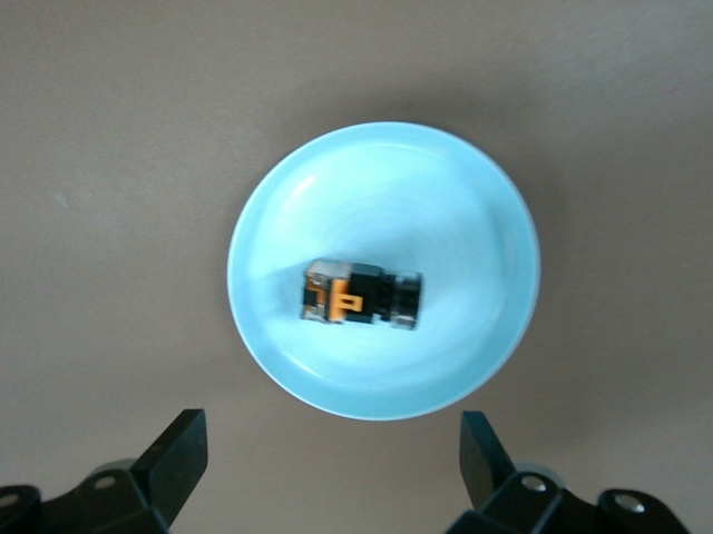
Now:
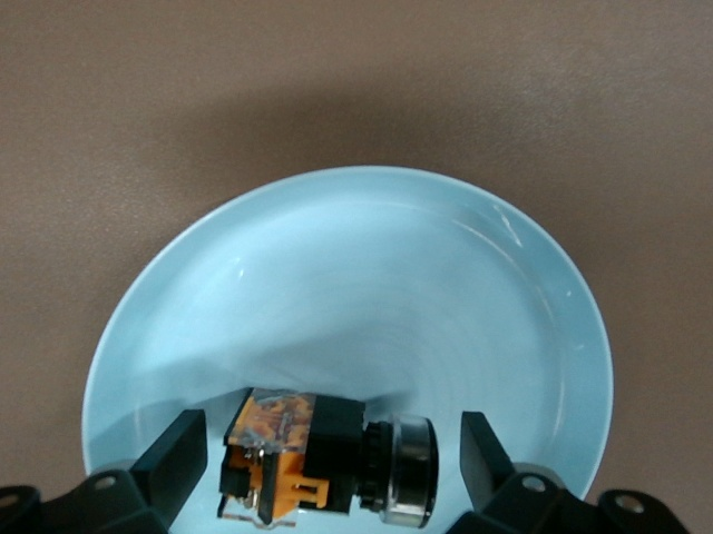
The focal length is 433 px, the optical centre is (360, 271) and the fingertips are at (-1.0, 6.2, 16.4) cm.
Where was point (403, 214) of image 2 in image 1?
[406, 152]
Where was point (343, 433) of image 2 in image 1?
[369, 274]
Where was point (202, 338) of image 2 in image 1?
[289, 228]
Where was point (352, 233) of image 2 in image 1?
[376, 164]
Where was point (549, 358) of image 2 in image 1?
[500, 243]
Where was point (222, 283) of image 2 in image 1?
[299, 195]
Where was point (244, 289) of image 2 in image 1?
[312, 199]
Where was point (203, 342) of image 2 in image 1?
[289, 230]
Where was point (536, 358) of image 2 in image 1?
[491, 243]
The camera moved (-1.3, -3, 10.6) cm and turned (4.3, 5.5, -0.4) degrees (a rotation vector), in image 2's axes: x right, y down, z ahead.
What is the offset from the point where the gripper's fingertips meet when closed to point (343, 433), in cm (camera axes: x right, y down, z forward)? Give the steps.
Match in image 1: (369, 274)
Lens distortion: small
Without the rotation = (369, 274) rotated by (-4.3, -5.5, 0.4) degrees = (327, 307)
Disparity in y = 307 - 433 = -126 px
Pixels from centre = 307 - 271 = 36 px
Depth = (focal length · move down - pixels from centre · move ahead) / disparity = (433 · (-3) - 36 · 10.6) / (-126) = (-1299 - 381.6) / (-126) = -1680.6 / (-126) = 13.3 cm
Right of the camera = (x - centre x) · depth / focal length = (343 - 360) · 13.3 / 433 = -0.5 cm
Down from the camera = (y - centre y) · depth / focal length = (433 - 271) · 13.3 / 433 = 5.0 cm
From the fingertips = (right, down, depth) - fingertips = (-0.5, 5.0, 13.3) - (-1.0, 6.2, 16.4) = (0.5, -1.2, -3.1) cm
Between the fingers? maybe
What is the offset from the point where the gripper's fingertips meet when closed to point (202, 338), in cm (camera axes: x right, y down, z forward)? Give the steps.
Match in image 1: (289, 228)
Lens distortion: small
Without the rotation = (289, 228) rotated by (-4.3, -5.5, 0.4) degrees = (246, 259)
Disparity in y = 259 - 338 = -79 px
Pixels from centre = 259 - 271 = -12 px
Depth = (focal length · move down - pixels from centre · move ahead) / disparity = (433 · (-3) - (-12) · 10.6) / (-79) = (-1299 - (-127.2)) / (-79) = -1171.8 / (-79) = 14.8 cm
Right of the camera = (x - centre x) · depth / focal length = (202 - 360) · 14.8 / 433 = -5.4 cm
Down from the camera = (y - centre y) · depth / focal length = (338 - 271) · 14.8 / 433 = 2.3 cm
From the fingertips = (right, down, depth) - fingertips = (-5.4, 2.3, 14.8) - (-1.0, 6.2, 16.4) = (-4.4, -3.9, -1.6) cm
Between the fingers? no
